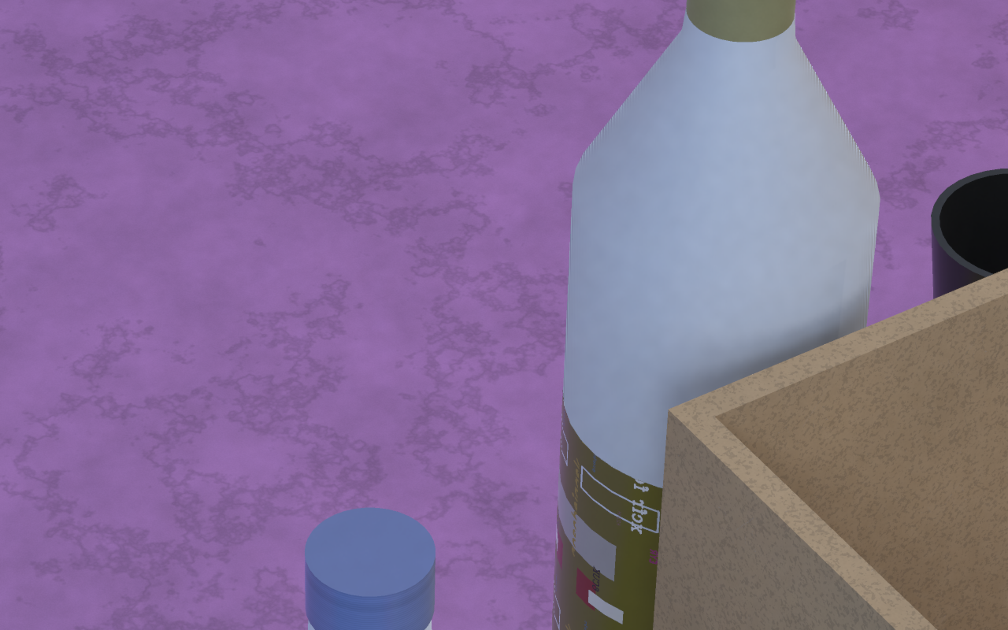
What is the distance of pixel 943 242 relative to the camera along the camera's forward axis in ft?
4.372

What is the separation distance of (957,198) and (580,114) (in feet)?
4.356

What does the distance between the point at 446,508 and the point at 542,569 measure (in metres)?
0.079

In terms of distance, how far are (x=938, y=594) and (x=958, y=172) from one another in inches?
59.07

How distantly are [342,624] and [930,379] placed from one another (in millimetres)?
272

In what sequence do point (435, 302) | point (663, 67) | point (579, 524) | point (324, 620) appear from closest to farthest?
point (324, 620) → point (663, 67) → point (579, 524) → point (435, 302)

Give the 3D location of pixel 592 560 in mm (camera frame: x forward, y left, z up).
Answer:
(1160, -27, -74)

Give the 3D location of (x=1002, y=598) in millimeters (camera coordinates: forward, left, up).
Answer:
(1180, -152, -86)

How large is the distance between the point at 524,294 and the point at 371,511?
1629 millimetres

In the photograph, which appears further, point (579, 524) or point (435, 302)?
point (435, 302)

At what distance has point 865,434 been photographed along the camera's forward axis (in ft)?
3.587

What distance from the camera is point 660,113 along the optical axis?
1074 mm

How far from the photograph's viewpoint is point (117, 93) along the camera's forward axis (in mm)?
2684

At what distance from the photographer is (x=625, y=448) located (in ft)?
3.683

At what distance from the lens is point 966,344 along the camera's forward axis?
43.18 inches

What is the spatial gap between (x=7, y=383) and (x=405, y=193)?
322 mm

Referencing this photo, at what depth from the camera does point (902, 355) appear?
108.3 centimetres

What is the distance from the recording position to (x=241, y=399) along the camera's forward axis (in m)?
2.435

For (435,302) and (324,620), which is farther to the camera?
(435,302)

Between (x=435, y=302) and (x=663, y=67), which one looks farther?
(x=435, y=302)

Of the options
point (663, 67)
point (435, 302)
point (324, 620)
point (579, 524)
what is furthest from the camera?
point (435, 302)

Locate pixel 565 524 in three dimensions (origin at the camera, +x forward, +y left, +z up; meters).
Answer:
(1.170, -0.019, -0.063)

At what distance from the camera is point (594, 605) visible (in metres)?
1.170
